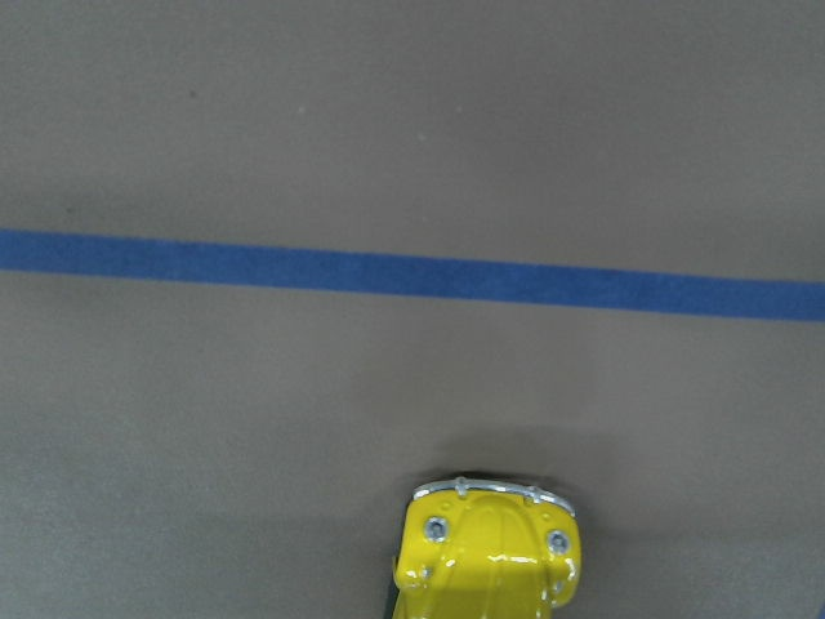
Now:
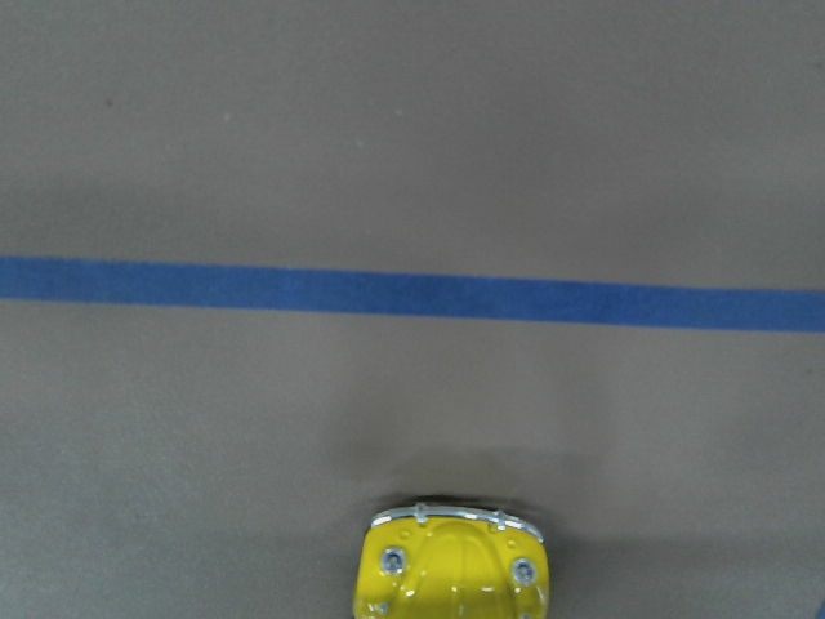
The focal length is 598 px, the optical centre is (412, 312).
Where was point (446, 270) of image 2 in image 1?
[494, 256]
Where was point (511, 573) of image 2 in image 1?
[546, 544]
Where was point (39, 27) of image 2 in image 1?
[134, 23]
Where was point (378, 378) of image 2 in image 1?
[425, 357]
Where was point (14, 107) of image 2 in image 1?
[106, 96]
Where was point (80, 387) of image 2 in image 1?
[145, 361]
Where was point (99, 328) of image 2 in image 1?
[168, 305]
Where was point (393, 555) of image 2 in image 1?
[436, 524]
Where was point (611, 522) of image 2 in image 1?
[636, 501]
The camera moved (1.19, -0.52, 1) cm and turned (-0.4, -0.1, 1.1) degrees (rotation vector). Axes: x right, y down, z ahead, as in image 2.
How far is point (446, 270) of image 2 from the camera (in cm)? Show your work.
Same point in image 1: (494, 256)
Lens distortion: small
With the camera's turn undone = (494, 256) rotated by (0.4, 0.1, -1.1) degrees = (494, 250)
Shift in x = 494 − 446 = 48 px
Pixels from centre = 494 − 412 = 82 px
Depth = (focal length × move right − pixels from centre × move ahead) / shift = (598 × 1.19 − 82 × 1) / 48 = (711.62 − 82) / 48 = 629.62 / 48 = 13.1 cm
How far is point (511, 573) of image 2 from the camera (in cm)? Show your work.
Same point in image 1: (546, 544)
Lens distortion: small
With the camera's turn undone = (546, 544) rotated by (0.4, 0.1, -1.1) degrees = (551, 537)
Shift in x = 551 − 511 = 40 px
Pixels from centre = 551 − 412 = 139 px
Depth = (focal length × move right − pixels from centre × move ahead) / shift = (598 × 1.19 − 139 × 1) / 40 = (711.62 − 139) / 40 = 572.62 / 40 = 14.3 cm
